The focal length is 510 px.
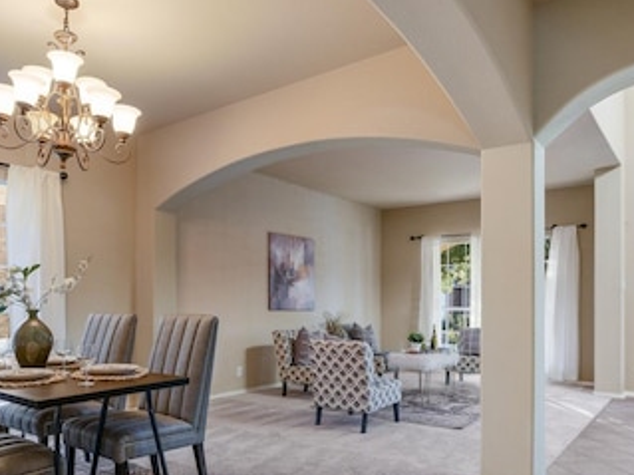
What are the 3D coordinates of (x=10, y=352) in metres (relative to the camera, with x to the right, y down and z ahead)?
(-2.01, 0.75, 3.05)

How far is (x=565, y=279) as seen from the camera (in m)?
7.65

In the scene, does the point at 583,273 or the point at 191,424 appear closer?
the point at 191,424

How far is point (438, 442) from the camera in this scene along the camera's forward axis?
4050 mm

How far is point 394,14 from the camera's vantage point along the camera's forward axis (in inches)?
86.2

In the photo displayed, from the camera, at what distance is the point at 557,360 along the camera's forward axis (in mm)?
7512

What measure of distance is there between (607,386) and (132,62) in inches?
247

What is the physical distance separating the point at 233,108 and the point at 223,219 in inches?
77.4

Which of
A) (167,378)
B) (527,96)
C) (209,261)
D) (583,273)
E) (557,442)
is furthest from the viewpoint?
(583,273)

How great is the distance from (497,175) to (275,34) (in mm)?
1608

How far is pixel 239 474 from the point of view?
3.11 m

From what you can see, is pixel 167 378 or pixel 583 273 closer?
pixel 167 378

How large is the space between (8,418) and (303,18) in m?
3.05

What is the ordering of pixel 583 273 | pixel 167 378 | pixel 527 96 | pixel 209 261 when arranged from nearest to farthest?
pixel 167 378, pixel 527 96, pixel 209 261, pixel 583 273

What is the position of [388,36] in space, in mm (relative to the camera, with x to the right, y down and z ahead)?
(414, -1216, 3457)

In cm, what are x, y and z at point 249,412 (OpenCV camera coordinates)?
(-71, 182, 499)

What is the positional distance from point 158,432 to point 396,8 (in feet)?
7.00

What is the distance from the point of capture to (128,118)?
2941 mm

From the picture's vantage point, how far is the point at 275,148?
4.17 m

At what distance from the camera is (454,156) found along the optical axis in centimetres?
608

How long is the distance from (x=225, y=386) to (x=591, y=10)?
4842 millimetres

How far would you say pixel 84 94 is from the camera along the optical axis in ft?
9.19

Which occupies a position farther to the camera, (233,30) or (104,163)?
(104,163)
